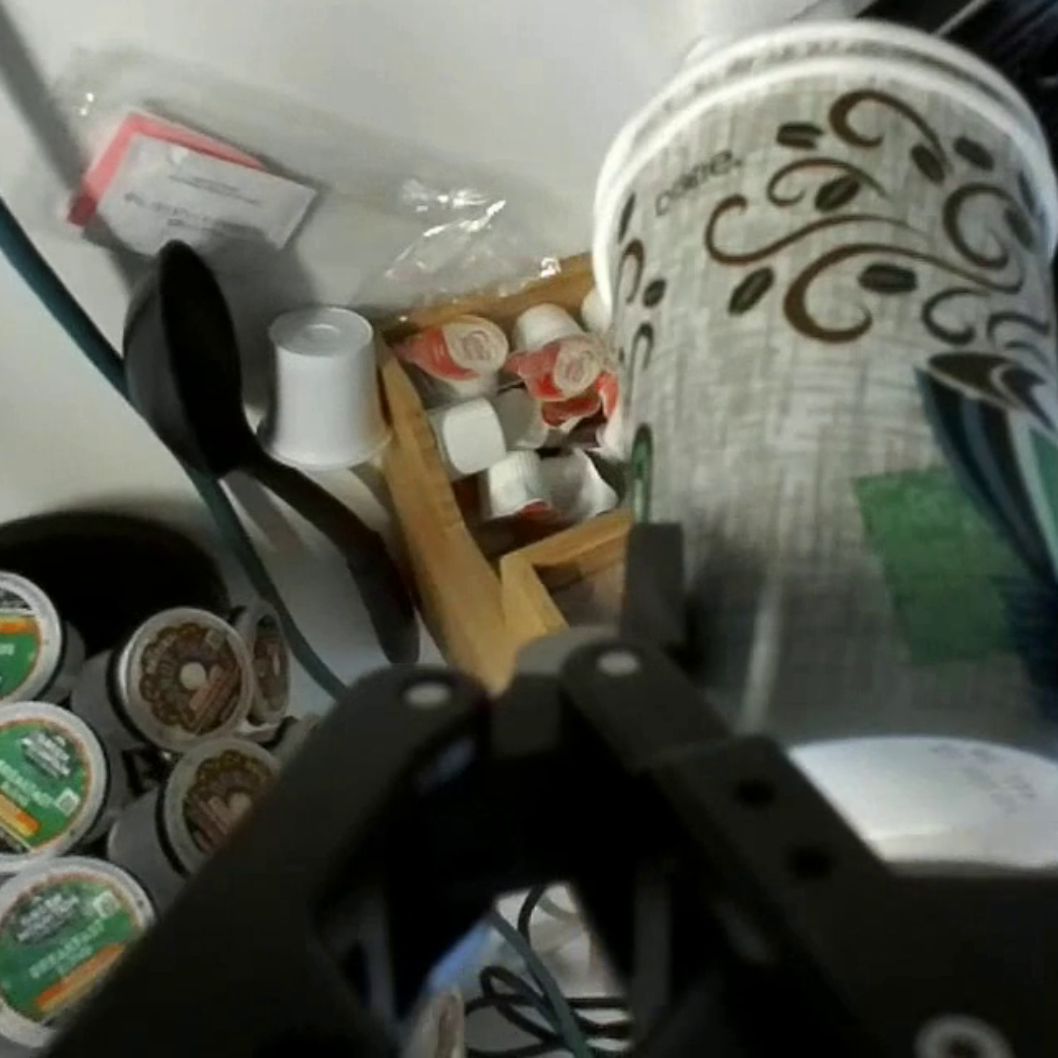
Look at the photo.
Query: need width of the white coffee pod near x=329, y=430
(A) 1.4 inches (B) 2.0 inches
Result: A
